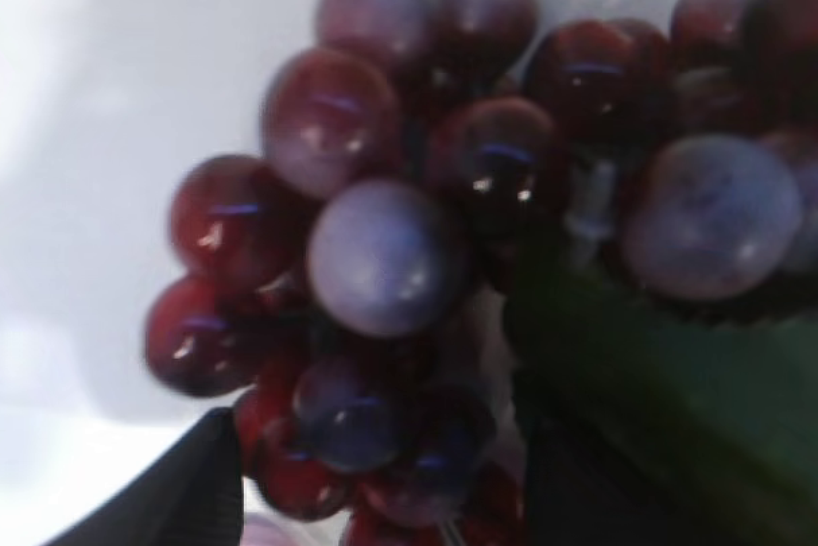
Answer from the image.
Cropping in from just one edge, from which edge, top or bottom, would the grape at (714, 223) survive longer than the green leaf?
bottom

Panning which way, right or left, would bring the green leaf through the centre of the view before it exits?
right

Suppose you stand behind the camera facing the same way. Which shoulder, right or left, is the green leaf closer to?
right

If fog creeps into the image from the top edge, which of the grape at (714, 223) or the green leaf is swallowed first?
the grape

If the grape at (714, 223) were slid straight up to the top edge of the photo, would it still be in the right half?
yes

